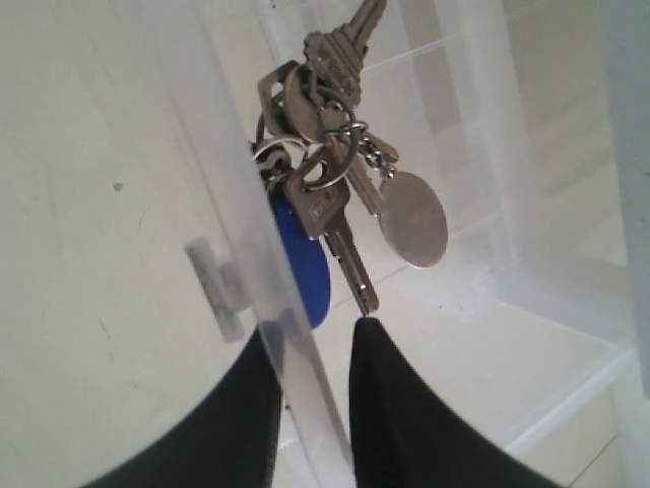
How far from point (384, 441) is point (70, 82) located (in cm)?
26.3

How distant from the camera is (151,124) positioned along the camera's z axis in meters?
0.289

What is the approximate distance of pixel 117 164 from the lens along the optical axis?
11.12 inches

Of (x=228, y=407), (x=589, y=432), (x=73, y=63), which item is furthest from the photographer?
(x=589, y=432)

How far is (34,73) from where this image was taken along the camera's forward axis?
25.7 centimetres

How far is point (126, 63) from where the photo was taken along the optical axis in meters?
0.278

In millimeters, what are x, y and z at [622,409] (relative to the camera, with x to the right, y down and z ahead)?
(346, 215, 585)

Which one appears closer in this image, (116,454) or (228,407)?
(228,407)

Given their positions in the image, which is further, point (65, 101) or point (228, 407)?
point (65, 101)

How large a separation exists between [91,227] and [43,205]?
26 mm

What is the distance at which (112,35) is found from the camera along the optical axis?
0.893 ft

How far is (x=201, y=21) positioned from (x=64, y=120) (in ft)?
0.309

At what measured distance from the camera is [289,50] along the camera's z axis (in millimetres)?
317

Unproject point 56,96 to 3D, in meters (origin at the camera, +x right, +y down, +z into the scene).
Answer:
(-0.139, -0.066, 0.263)

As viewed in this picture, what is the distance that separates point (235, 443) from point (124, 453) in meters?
0.280

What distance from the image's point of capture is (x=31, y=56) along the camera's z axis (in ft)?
0.838

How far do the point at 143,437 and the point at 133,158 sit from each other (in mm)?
171

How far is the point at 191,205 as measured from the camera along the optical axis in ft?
1.007

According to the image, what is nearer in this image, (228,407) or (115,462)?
(228,407)

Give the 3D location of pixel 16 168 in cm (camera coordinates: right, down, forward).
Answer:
(-15.7, -2.8, 25.9)

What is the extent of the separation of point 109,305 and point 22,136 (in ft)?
0.334

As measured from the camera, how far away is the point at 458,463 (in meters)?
0.065

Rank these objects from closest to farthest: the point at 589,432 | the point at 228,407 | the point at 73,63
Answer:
1. the point at 228,407
2. the point at 73,63
3. the point at 589,432
